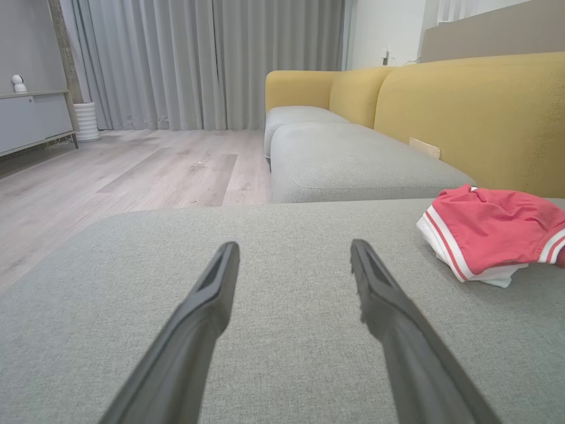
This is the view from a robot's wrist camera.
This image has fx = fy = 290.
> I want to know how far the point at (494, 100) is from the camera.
802 mm.
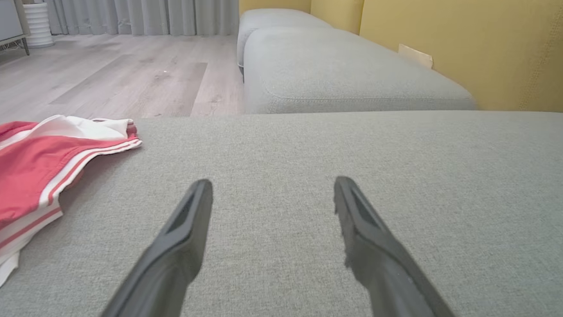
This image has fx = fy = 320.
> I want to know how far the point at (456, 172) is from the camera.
352 mm.
